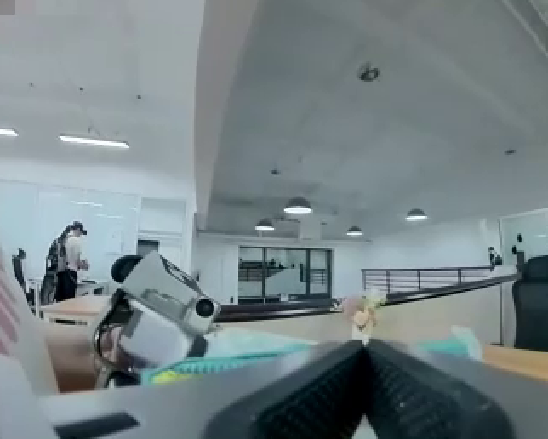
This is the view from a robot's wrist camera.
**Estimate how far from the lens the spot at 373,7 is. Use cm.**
191.9 cm

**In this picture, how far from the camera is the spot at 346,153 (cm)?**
465.7 cm

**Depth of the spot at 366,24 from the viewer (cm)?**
213.1 cm

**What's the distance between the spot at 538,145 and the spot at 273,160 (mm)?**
5469 mm

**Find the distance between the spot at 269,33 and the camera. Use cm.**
247.0 cm

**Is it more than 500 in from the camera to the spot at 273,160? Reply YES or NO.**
NO

